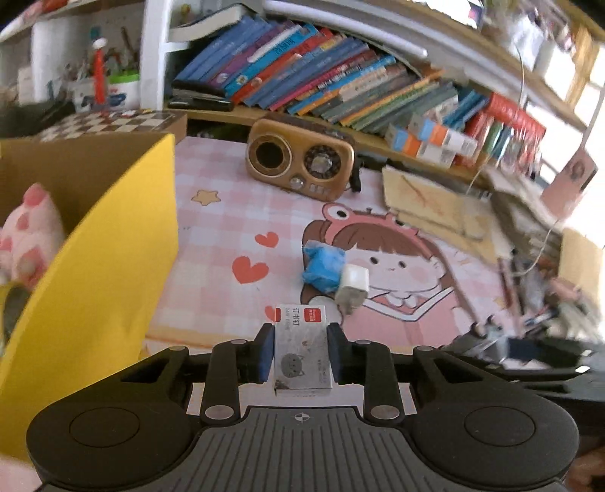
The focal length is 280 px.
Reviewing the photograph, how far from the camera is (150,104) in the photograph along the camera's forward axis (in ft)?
1.295

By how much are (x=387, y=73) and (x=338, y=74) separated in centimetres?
9.5

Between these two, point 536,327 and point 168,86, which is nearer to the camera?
point 536,327

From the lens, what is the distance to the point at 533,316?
29.5cm

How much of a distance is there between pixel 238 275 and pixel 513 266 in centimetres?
42.6

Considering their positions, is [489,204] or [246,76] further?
[489,204]

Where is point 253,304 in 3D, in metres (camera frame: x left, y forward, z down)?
(0.042, 0.232, 0.036)

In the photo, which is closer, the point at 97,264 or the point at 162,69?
the point at 97,264

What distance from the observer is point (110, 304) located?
5.06 inches

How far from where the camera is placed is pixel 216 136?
19.08 inches

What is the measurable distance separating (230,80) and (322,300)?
0.455m

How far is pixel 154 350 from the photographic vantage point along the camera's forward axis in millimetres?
181

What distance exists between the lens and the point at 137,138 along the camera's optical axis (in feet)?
0.551

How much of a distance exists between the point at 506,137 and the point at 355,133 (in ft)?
1.220

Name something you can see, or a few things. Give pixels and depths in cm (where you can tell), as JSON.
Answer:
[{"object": "pink plush toy", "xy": [30, 231]}, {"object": "small grey staple box", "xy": [302, 352], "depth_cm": 12.6}, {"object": "yellow box", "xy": [113, 246], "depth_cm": 12.5}]

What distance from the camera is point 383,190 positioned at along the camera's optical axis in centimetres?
43.6

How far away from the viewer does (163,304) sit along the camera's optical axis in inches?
8.28

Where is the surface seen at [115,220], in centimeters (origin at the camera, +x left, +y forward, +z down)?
(9.9, 12.4, -2.1)
